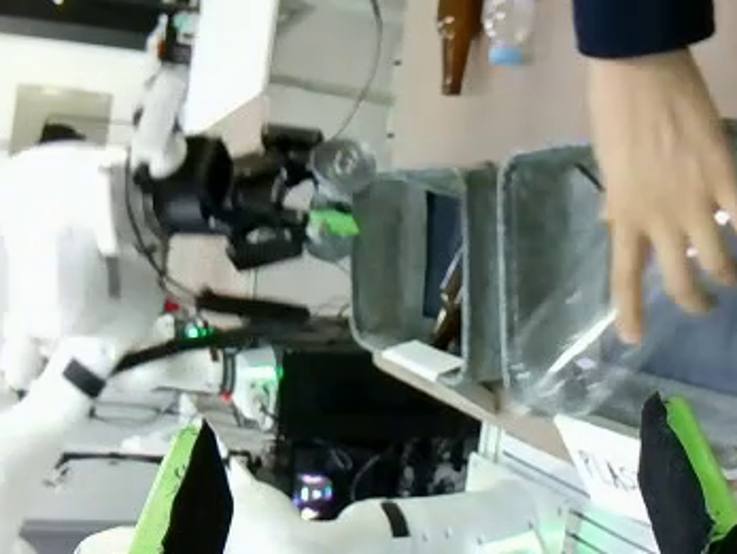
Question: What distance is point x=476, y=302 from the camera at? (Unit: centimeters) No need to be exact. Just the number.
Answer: 73

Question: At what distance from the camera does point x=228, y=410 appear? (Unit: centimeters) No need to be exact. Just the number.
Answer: 206

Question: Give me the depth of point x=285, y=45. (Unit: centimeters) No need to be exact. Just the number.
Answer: 201

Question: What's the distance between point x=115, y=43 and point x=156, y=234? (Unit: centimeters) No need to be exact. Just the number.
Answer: 496

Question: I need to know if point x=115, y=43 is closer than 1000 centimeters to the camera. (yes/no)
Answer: yes

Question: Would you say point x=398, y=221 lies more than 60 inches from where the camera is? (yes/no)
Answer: no

